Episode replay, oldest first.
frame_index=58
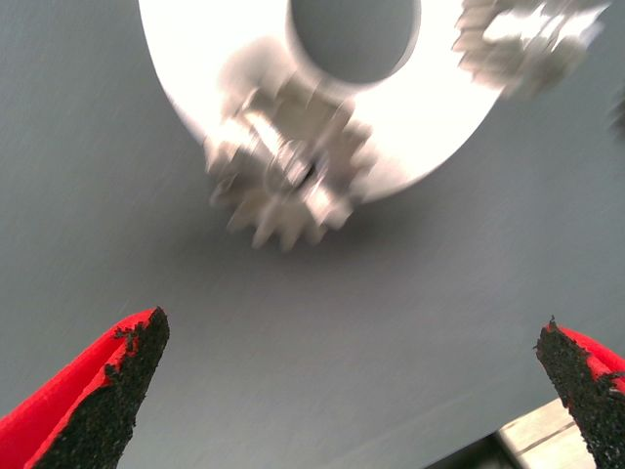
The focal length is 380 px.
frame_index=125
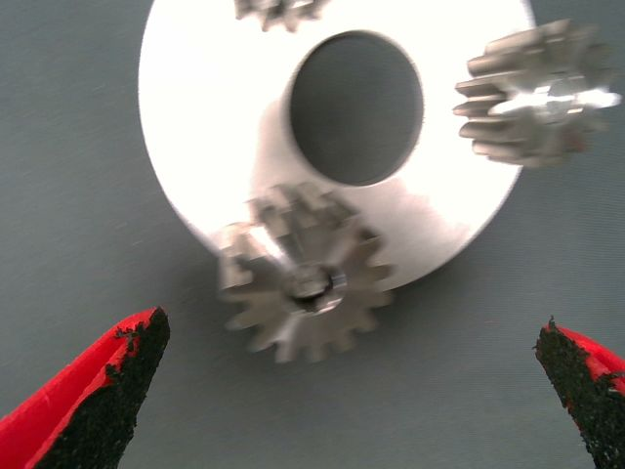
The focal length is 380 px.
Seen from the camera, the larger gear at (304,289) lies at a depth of 0.11 m.
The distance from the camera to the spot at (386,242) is 0.14 m.
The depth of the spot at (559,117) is 0.11 m.
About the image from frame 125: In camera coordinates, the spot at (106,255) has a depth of 0.13 m.
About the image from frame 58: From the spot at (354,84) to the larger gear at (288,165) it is 0.05 m.
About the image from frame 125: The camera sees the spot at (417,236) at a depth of 0.15 m.
